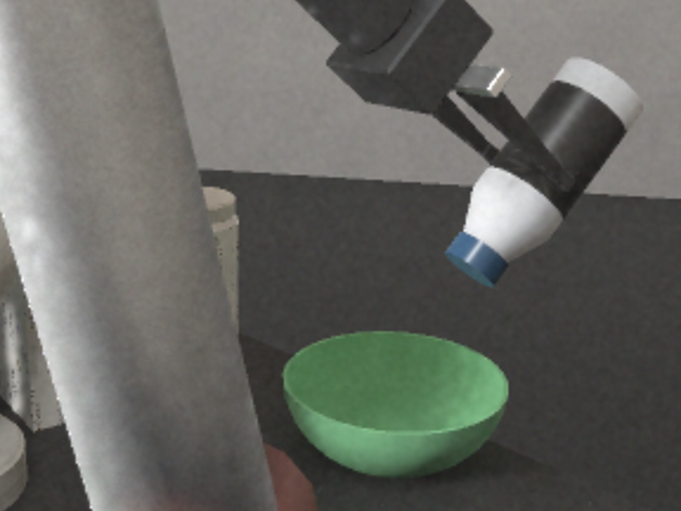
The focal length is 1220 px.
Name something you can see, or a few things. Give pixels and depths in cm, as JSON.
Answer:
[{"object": "bowl", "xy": [396, 400], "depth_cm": 94.2}, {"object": "bottle", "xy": [523, 190], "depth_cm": 60.5}]

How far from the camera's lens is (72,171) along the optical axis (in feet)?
1.088

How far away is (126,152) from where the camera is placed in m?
0.335

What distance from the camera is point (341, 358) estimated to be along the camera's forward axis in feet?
3.086

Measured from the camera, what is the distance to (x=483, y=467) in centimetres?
88.1

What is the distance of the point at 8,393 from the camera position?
3.062 feet

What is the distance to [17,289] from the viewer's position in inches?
34.19

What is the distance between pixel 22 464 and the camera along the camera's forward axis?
0.814 metres
